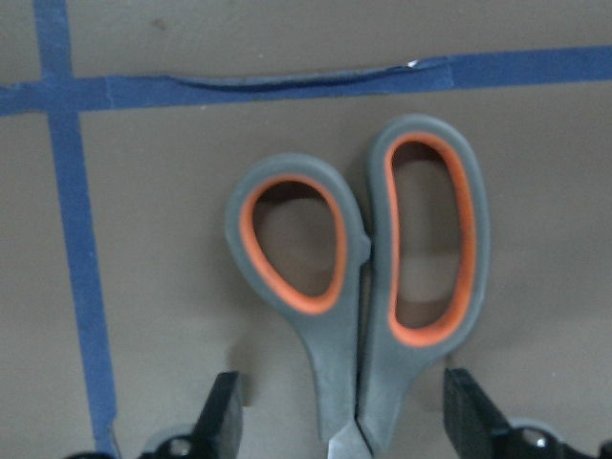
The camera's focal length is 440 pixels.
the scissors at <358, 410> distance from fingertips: 1.8 cm
